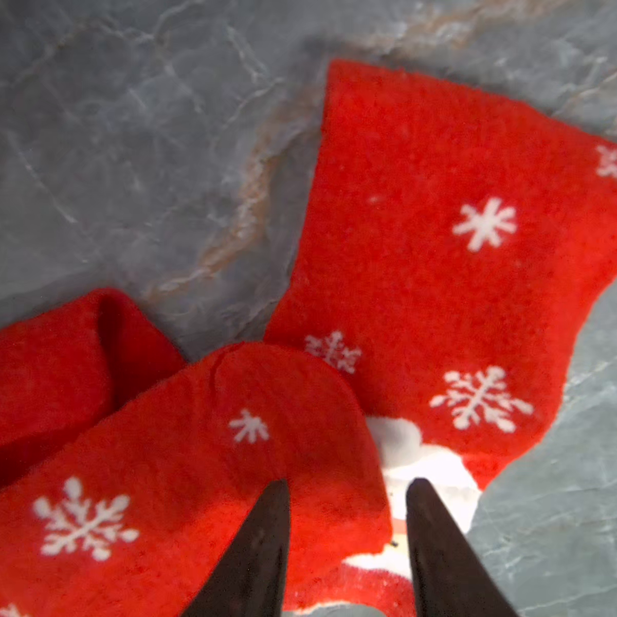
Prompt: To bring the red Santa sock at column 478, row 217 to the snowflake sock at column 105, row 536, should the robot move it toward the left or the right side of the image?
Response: left

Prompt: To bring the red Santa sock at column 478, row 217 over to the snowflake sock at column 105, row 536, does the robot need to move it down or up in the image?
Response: down

